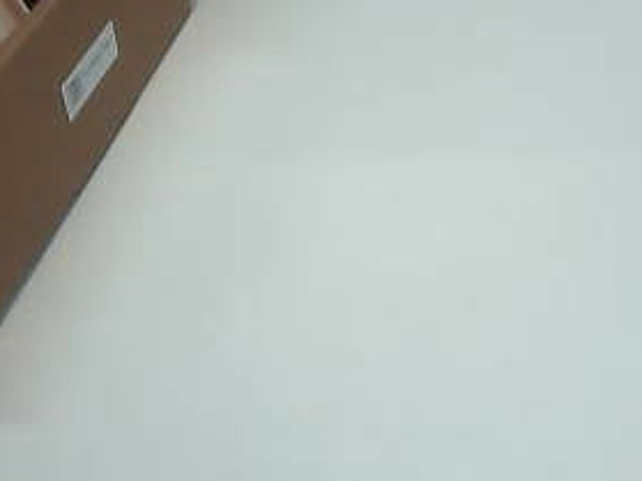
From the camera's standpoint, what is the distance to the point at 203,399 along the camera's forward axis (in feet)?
0.909

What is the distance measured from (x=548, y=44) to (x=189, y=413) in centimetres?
20.4

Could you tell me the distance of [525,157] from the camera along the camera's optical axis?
0.338 meters

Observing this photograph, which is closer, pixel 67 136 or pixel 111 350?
pixel 111 350

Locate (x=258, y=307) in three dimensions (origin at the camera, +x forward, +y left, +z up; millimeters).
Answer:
(300, 17, -19)

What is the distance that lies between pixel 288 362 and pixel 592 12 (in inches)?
8.20

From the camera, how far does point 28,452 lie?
27.1 cm

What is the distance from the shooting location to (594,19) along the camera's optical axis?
399 mm

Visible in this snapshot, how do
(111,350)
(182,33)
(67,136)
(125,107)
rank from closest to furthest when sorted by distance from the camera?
(111,350) → (67,136) → (125,107) → (182,33)

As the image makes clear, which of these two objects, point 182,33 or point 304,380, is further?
point 182,33

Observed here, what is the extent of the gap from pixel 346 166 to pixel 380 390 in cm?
9.7

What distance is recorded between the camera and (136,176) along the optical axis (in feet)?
1.157

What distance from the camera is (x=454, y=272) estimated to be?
30.1 centimetres

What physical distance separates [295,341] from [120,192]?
0.307ft

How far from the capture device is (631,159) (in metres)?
0.331

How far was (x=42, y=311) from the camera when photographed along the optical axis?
30.8 centimetres

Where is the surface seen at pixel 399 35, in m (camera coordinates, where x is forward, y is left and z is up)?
(0.405, -0.030, 0.080)

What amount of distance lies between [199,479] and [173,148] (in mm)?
139

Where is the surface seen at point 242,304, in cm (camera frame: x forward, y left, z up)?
(30.1, 2.2, -1.8)

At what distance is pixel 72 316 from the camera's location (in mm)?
306

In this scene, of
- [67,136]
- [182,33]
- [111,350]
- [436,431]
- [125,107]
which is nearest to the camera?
[436,431]

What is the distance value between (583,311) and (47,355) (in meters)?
0.147

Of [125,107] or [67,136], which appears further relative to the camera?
[125,107]
